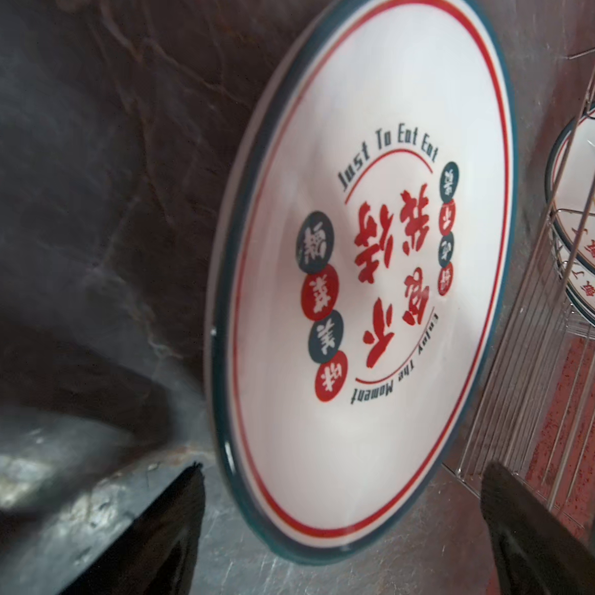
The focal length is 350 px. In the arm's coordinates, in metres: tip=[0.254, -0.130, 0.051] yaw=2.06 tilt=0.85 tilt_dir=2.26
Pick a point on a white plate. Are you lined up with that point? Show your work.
White plate: pixel (355, 282)
Where the gripper would land if it went straight down: (283, 442)
Offset right in the image ~ 0.044 m
Offset up in the image ~ 0.038 m
Image right, in the arm's axes = (cos(yaw), sin(yaw)) = (cos(2.06), sin(2.06)) = (-0.470, 0.883)
Image up, in the arm's axes = (-sin(yaw), cos(yaw)) = (-0.883, -0.470)
Move = offset right * image right + offset up * image up = 0.044 * (-0.470, 0.883) + 0.038 * (-0.883, -0.470) = (-0.054, 0.021) m
Goal = tip + move = (0.254, -0.130) + (-0.054, 0.021) = (0.200, -0.109) m
Distance to move = sqrt((-0.054)**2 + 0.021**2) = 0.058 m
Lined up (within 0.02 m)? 0.058 >= 0.02, so no
